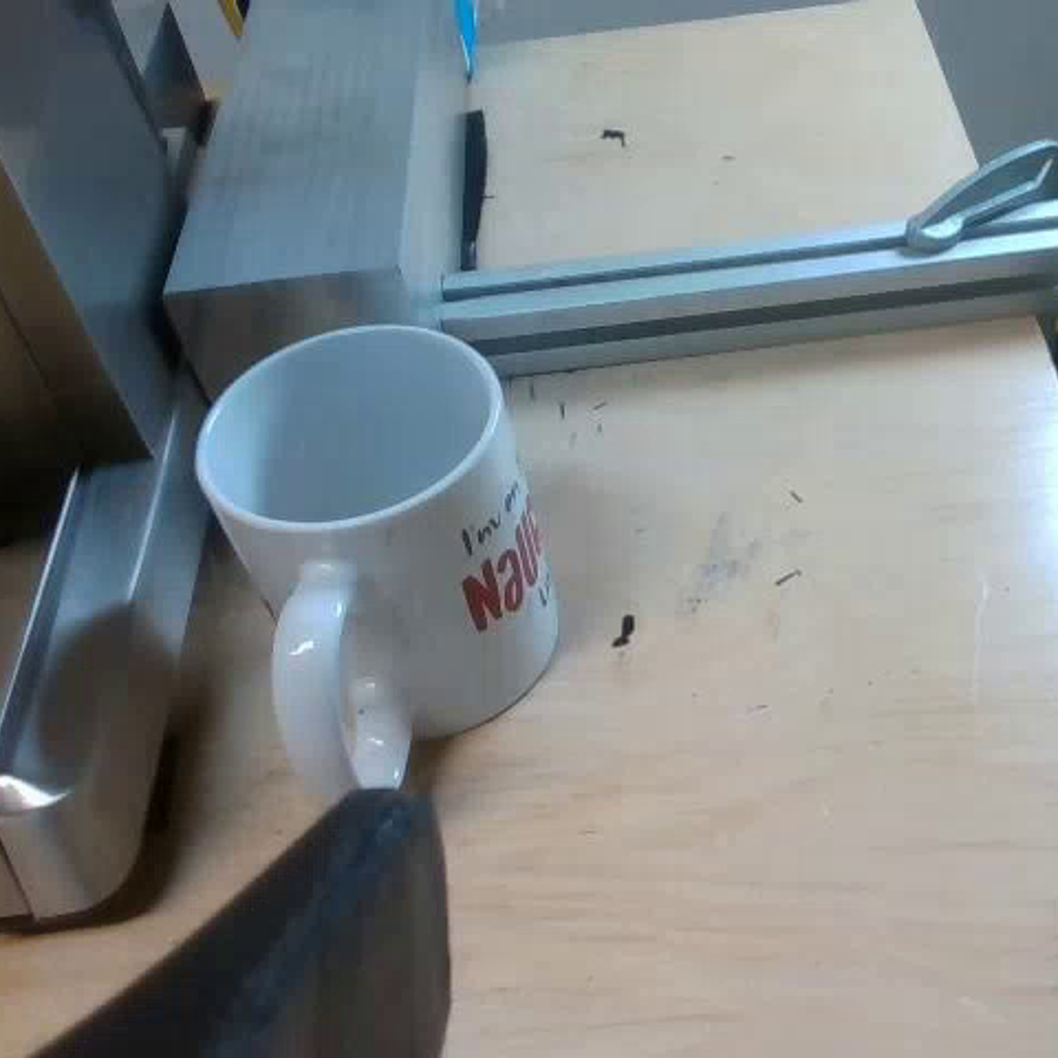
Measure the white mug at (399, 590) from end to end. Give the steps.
Real size ≈ 12.0 cm
Opposite edges: (318, 335), (445, 732)
Size in pixels = √((445 − 318)² + (732 − 335)²) = 417 px
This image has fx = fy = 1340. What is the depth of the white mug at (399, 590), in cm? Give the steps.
Depth = focal length × real size ÷ size in pixels = 1340 × 12.0 ÷ 417 = 38.6 cm
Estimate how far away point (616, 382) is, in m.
0.507
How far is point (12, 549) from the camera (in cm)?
39.0
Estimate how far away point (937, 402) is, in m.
0.486
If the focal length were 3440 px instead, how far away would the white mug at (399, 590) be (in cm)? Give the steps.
Depth = focal length × real size ÷ size in pixels = 3440 × 12.0 ÷ 417 = 99.0 cm
